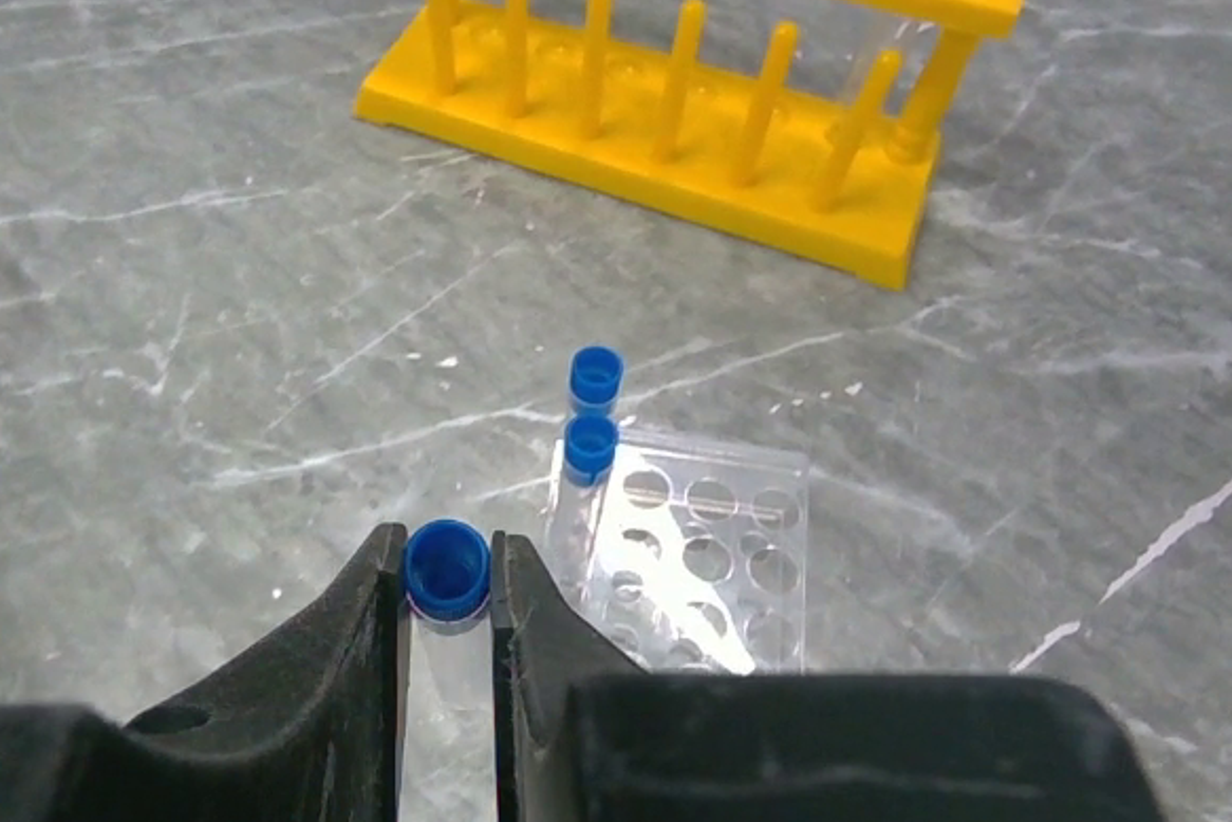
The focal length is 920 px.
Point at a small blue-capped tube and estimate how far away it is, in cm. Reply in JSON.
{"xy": [596, 368], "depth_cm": 22.8}
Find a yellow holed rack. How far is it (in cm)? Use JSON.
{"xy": [795, 172], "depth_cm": 35.7}
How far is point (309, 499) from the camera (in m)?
0.307
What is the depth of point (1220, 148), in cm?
38.1
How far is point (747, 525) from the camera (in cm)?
29.9
